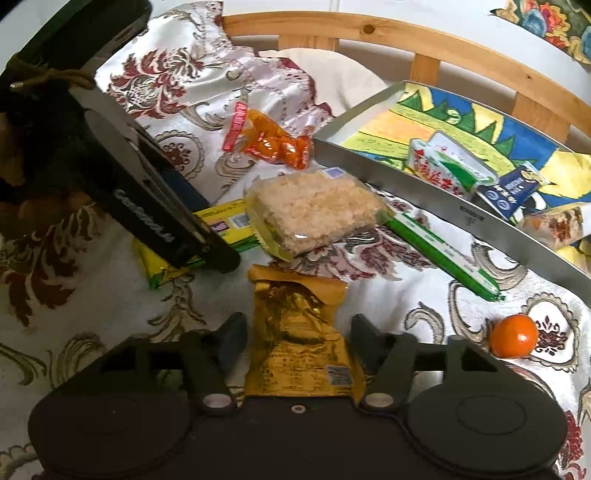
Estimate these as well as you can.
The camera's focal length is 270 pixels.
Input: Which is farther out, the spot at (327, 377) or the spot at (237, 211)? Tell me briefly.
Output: The farther one is the spot at (237, 211).
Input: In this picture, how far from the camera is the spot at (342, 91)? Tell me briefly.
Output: Somewhere near 38.8 cm.
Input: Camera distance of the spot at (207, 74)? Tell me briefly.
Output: Depth: 33.4 cm.
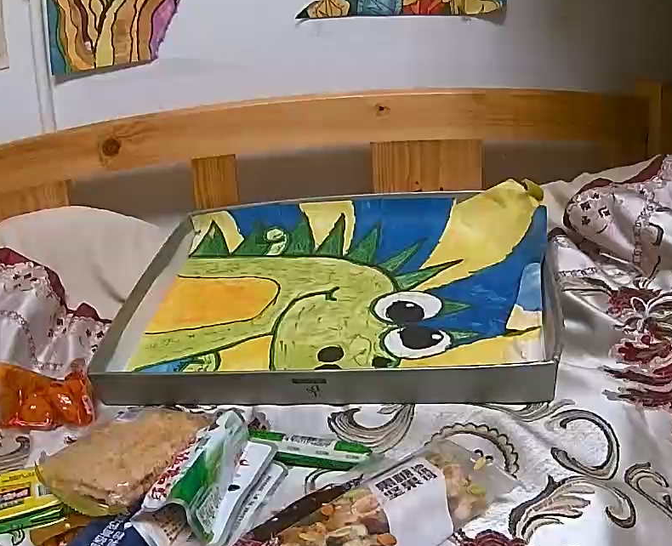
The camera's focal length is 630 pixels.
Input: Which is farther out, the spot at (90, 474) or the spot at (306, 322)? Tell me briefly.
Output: The farther one is the spot at (306, 322).
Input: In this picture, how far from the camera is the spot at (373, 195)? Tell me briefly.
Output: Somewhere near 62.3 cm.
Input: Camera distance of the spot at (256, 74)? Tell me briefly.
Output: Depth: 69.7 cm.
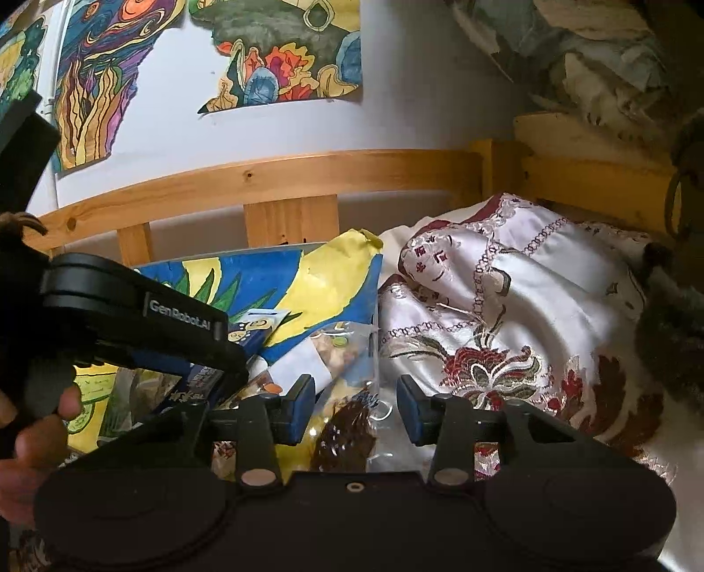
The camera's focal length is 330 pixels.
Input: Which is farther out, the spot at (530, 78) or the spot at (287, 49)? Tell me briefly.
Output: The farther one is the spot at (287, 49).
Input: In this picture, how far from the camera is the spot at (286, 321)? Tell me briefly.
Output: Somewhere near 29.2 cm.
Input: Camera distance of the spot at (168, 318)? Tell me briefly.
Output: Depth: 12.0 cm.
